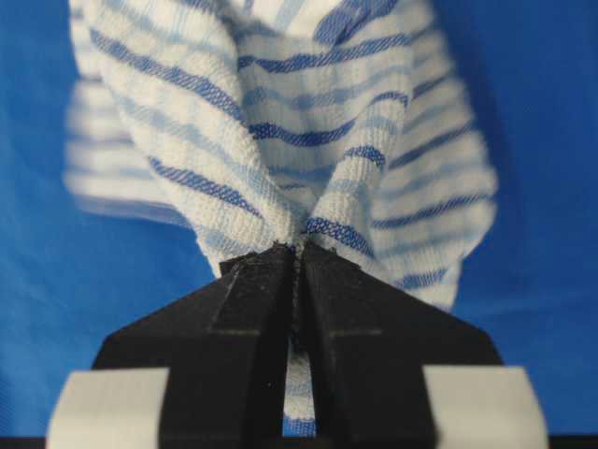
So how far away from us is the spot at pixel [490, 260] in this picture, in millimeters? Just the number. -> 270
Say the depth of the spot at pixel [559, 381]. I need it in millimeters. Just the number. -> 272
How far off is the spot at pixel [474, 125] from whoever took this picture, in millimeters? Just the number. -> 258
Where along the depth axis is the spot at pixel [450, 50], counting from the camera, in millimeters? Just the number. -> 255
